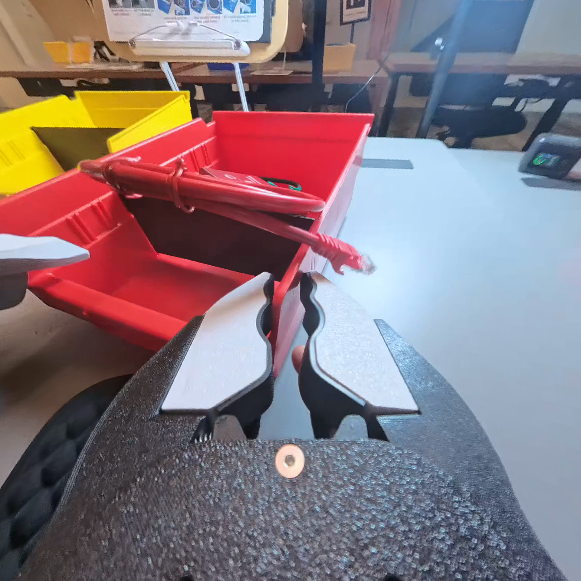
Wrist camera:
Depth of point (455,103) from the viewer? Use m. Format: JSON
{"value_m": 1.684}
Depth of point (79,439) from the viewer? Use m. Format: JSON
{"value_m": 0.142}
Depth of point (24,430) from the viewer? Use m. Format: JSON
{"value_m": 0.163}
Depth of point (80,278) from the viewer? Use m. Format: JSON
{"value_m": 0.210}
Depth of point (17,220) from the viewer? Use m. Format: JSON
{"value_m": 0.172}
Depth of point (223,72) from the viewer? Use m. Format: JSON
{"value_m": 1.462}
